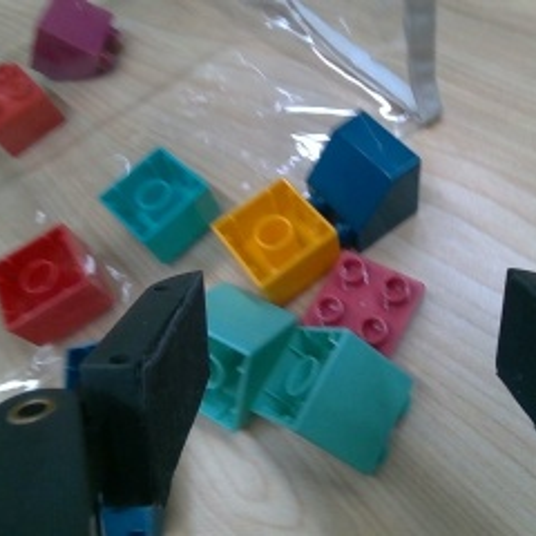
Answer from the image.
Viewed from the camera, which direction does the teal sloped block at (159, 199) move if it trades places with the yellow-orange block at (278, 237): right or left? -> right
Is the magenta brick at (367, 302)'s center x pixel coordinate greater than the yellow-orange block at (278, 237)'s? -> yes
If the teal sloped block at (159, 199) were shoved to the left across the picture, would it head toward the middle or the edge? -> the edge
